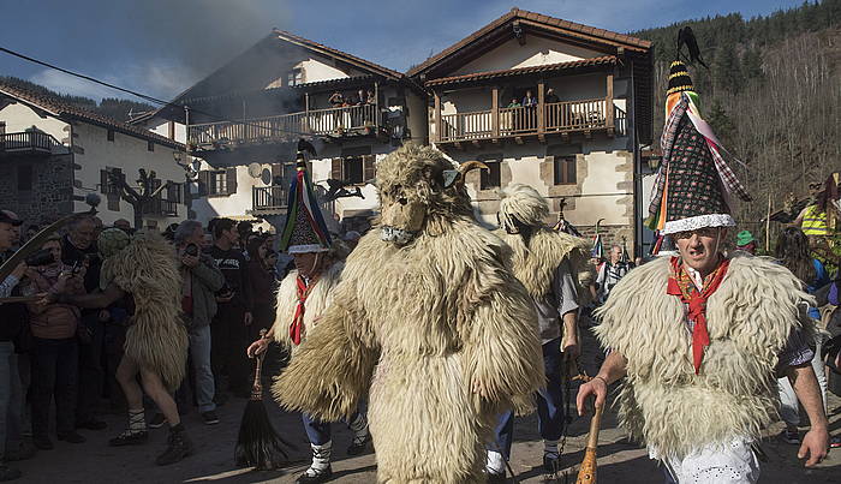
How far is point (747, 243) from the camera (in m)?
6.285
